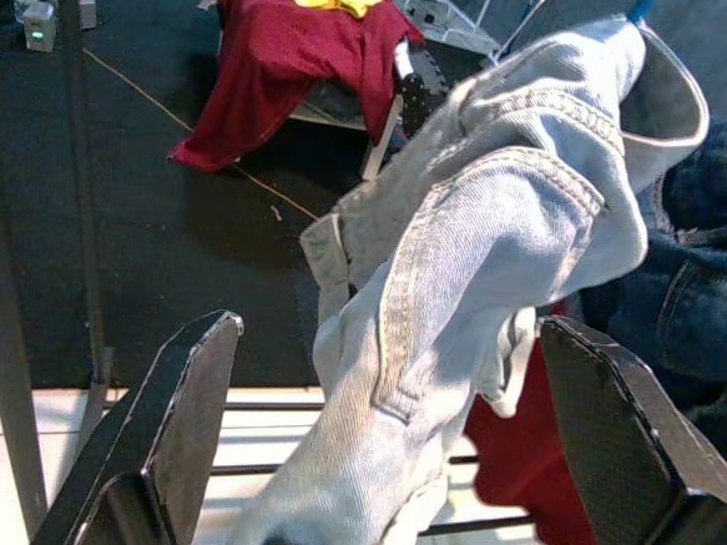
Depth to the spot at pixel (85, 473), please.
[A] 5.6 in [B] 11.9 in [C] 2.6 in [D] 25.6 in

C

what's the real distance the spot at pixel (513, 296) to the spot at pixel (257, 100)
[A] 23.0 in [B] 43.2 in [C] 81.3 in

B

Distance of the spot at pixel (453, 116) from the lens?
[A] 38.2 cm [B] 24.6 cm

B

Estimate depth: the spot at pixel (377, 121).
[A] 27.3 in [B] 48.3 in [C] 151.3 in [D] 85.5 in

B

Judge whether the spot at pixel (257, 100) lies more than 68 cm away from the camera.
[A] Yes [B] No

A

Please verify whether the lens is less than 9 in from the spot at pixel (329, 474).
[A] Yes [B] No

A

